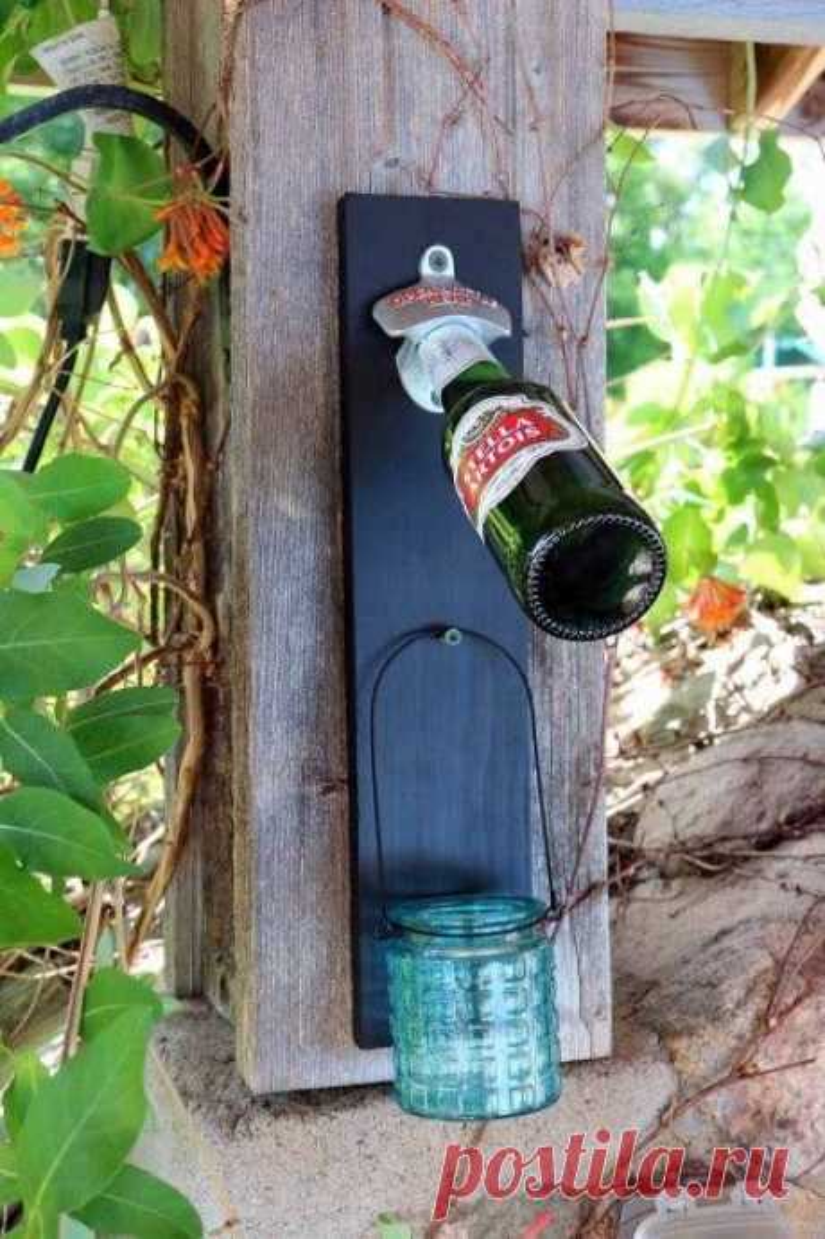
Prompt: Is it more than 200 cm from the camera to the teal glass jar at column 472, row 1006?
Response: no

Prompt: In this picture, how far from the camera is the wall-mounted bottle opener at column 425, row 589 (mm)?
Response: The camera is 1229 mm from the wall-mounted bottle opener at column 425, row 589.

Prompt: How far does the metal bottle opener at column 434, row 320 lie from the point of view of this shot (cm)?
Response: The depth is 119.7 cm.

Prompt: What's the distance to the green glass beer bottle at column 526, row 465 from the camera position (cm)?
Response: The green glass beer bottle at column 526, row 465 sits about 109.0 cm away.

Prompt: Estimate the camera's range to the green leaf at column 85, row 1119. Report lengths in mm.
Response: Around 1032 mm.

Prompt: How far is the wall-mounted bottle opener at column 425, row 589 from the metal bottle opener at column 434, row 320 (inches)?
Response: 5.1 in

